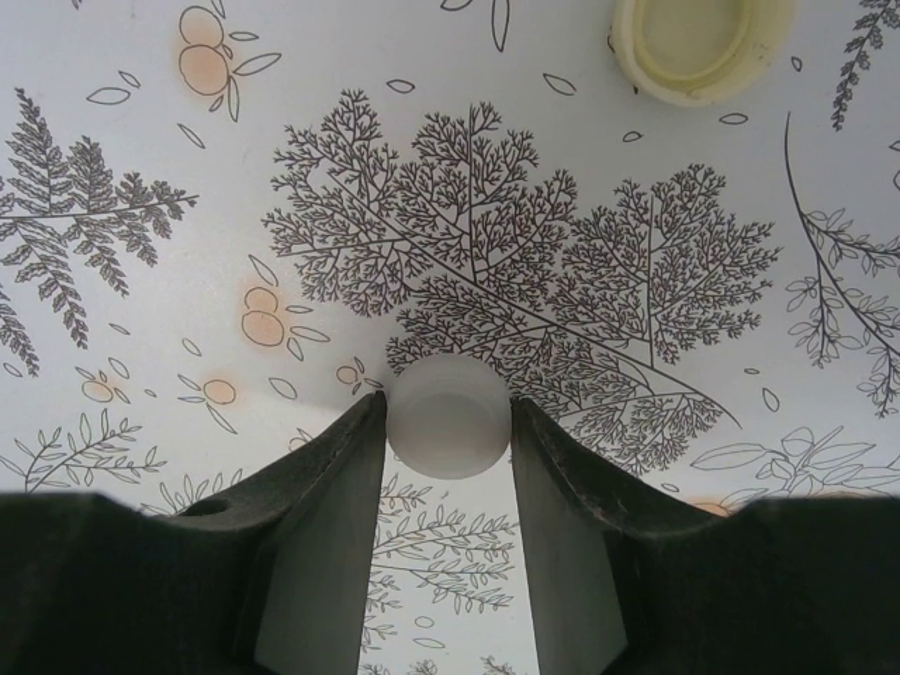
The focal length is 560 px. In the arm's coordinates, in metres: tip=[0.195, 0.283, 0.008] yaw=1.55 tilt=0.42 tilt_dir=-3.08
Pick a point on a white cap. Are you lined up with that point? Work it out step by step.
White cap: at (447, 415)
Going straight down, the gripper lands at: (446, 406)
Error right in the picture ≈ 0.001 m
Error up in the picture ≈ 0.006 m
Picture right, in the arm's axes = (cos(yaw), sin(yaw)) = (cos(1.55), sin(1.55)) = (0.021, 1.000)
Picture up, in the arm's axes = (-sin(yaw), cos(yaw)) = (-1.000, 0.021)
Move = error right × picture right + error up × picture up = 0.001 × (0.021, 1.000) + 0.006 × (-1.000, 0.021) = (-0.006, 0.001) m
Goal = tip + move = (0.195, 0.283) + (-0.006, 0.001) = (0.189, 0.284) m
Length of the move = √((-0.006)² + 0.001²) = 0.006 m
Lined up (within 0.02 m)? 0.006 < 0.02, so yes
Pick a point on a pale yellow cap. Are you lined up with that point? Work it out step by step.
Pale yellow cap: at (701, 42)
Going straight down, the gripper lands at: (446, 406)
Error right in the picture ≈ 0.051 m
Error up in the picture ≈ 0.088 m
Picture right, in the arm's axes = (cos(yaw), sin(yaw)) = (cos(1.55), sin(1.55)) = (0.021, 1.000)
Picture up, in the arm's axes = (-sin(yaw), cos(yaw)) = (-1.000, 0.021)
Move = error right × picture right + error up × picture up = 0.051 × (0.021, 1.000) + 0.088 × (-1.000, 0.021) = (-0.087, 0.053) m
Goal = tip + move = (0.195, 0.283) + (-0.087, 0.053) = (0.108, 0.336) m
Length of the move = √((-0.087)² + 0.053²) = 0.102 m
Lined up (within 0.02 m)? 0.102 ≥ 0.02, so no
